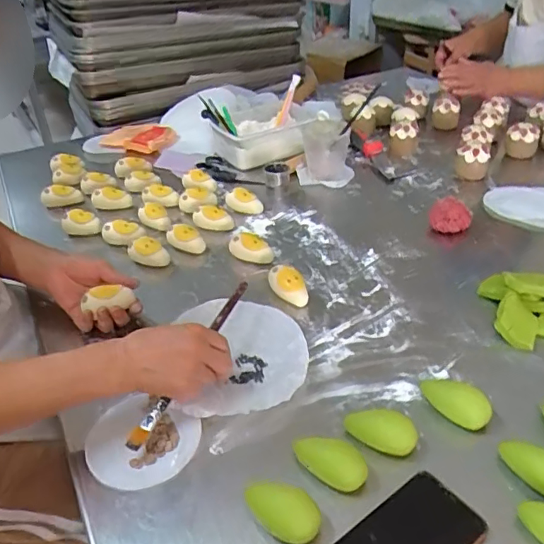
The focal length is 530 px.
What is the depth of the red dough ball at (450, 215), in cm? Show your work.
Edge pixels: (428, 216), (472, 216)
Physical size: about 6.9 cm
Size in pixels = 472 - 428 = 44 px
Depth = focal length * physical size / size in pixels = 530 * 6.9 / 44 = 83.1 cm
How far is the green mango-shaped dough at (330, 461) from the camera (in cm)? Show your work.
Edge pixels: (300, 439), (362, 485)
Physical size: about 7.3 cm
Size in pixels = sqrt((362 - 300)^2 + (485 - 439)^2) = 77 px
Depth = focal length * physical size / size in pixels = 530 * 7.3 / 77 = 50.2 cm
